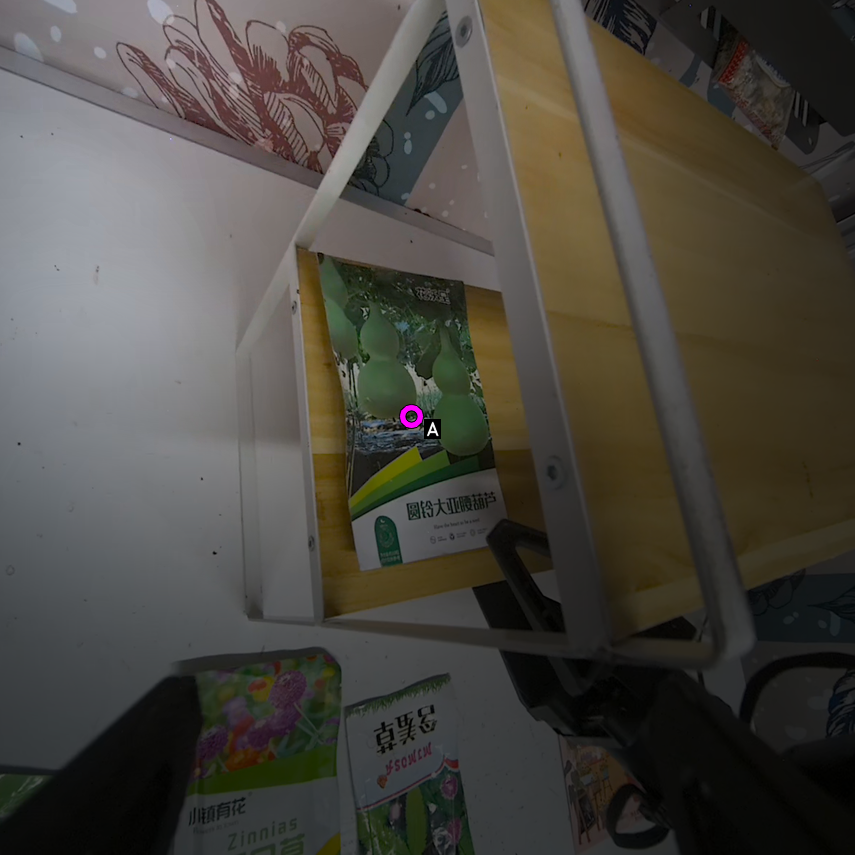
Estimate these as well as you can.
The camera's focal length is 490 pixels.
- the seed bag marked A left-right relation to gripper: left
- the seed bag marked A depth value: 0.300 metres
